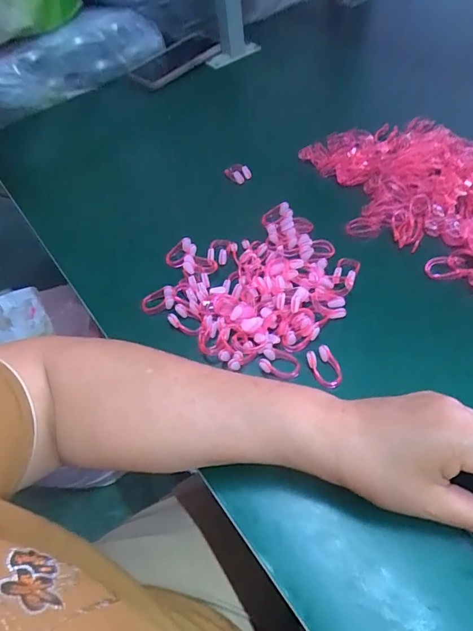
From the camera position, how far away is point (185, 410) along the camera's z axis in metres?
0.29

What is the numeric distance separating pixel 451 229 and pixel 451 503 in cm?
29.0

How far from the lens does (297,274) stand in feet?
1.35

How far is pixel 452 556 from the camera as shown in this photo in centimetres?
27.7

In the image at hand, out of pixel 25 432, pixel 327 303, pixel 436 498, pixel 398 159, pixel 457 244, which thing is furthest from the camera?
pixel 398 159

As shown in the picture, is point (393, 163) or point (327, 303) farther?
point (393, 163)

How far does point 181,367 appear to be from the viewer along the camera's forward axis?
1.028 feet

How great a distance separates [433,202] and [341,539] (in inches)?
14.03

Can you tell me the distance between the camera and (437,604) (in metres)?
0.26

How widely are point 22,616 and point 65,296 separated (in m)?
0.78

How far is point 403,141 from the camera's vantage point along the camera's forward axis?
0.55 m

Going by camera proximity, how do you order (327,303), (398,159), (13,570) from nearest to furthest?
(13,570) < (327,303) < (398,159)

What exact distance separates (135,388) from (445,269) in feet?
1.04

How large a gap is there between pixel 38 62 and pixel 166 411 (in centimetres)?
67.7

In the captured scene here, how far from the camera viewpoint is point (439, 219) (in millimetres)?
446

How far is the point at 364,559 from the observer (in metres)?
0.28

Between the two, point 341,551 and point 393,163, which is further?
point 393,163

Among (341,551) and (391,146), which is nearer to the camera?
(341,551)

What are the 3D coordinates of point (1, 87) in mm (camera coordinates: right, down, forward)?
(-353, -343, 638)

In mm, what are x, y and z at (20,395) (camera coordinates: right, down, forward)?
(-143, 53, 281)

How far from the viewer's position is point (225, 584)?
1.328ft

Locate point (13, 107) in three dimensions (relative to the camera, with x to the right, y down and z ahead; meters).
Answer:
(-0.354, -0.330, 0.674)
